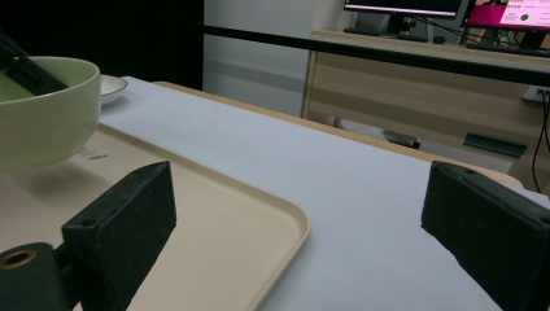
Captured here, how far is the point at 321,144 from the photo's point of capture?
41.4 cm

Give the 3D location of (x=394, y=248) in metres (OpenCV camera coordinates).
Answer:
(0.099, 0.077, 0.231)

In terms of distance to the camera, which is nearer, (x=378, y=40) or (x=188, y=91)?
(x=188, y=91)

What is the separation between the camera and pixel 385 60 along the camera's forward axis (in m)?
1.006

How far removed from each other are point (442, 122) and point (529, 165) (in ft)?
1.136

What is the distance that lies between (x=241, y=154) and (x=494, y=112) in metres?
1.180

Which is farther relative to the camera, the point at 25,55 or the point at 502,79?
the point at 502,79

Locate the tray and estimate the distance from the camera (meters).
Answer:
(213, 233), 0.226 meters

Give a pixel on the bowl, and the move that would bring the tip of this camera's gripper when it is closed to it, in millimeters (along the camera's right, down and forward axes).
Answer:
(46, 117), offset (-166, -33, 81)

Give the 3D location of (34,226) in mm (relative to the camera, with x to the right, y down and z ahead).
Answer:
(-184, 54, 214)

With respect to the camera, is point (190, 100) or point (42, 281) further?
point (190, 100)

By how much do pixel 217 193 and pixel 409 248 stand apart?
0.581 ft

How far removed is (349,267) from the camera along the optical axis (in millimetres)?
208

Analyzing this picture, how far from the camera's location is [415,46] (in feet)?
3.586

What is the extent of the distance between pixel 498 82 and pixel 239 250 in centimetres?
127.0

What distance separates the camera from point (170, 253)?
0.204 meters

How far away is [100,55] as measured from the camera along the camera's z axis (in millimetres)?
1068

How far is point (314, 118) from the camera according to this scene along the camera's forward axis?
159.6 cm

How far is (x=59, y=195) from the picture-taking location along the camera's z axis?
25.0 centimetres
